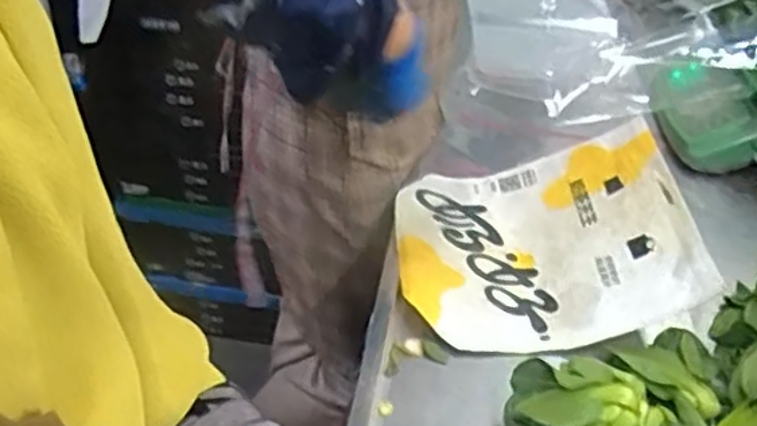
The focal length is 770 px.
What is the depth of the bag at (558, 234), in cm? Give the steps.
Opposite edges: (400, 290), (689, 209)
Physical span ≈ 31.7 cm
Span in the image = sqrt((689 - 400)^2 + (290 - 209)^2) = 300 px
Depth = focal length * physical span / span in the image = 770 * 31.7 / 300 = 81.4 cm
